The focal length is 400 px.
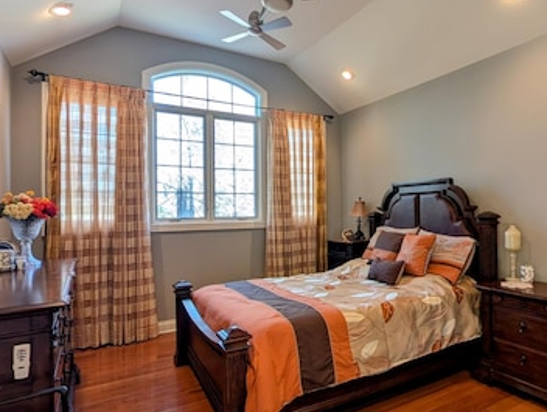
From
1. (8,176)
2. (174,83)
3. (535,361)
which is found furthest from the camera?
(174,83)

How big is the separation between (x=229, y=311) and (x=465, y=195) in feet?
7.78

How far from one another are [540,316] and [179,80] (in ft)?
14.6

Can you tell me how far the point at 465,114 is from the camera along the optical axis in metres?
3.60

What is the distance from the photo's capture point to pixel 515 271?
3.07 m

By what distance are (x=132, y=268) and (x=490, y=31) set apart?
162 inches

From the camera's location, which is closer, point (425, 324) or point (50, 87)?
point (425, 324)

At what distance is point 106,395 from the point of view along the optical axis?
10.5 feet

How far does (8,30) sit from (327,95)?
3.38 metres

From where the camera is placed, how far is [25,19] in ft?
11.5

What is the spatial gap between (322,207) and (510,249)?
9.10 ft

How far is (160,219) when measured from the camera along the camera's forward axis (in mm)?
4828

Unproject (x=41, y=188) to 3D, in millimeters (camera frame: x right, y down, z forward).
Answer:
(-2138, -166, 4321)

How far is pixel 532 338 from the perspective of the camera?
2499mm

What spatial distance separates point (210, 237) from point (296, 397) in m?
2.84

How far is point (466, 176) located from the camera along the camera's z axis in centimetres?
358

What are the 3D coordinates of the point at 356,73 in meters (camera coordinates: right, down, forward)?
(1.05, -1.60, 4.67)

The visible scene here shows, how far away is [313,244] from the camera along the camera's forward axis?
5.37 meters

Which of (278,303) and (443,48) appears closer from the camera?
(278,303)

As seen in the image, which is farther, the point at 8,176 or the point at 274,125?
the point at 274,125

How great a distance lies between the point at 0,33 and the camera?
11.7 ft

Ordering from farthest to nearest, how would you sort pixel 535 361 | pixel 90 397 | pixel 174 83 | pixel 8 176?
1. pixel 174 83
2. pixel 8 176
3. pixel 90 397
4. pixel 535 361

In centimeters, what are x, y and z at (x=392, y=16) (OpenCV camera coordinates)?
(115, -180, 359)
